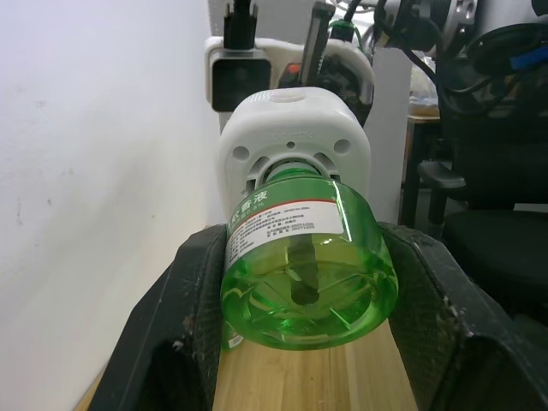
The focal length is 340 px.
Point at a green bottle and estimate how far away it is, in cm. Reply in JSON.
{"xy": [311, 282], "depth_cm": 7.3}
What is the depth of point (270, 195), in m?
0.08
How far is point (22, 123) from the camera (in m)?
0.23
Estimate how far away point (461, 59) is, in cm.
29.0
